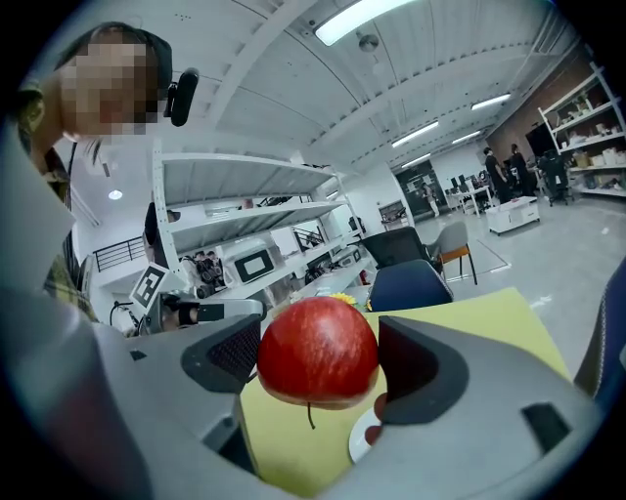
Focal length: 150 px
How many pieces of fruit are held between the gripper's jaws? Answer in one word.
One
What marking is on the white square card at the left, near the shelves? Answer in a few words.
A black square marker pattern
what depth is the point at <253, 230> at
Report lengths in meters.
1.44 meters
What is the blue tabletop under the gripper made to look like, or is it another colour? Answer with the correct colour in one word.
Yellow
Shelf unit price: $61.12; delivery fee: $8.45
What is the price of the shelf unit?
The shelf unit costs $61.12.
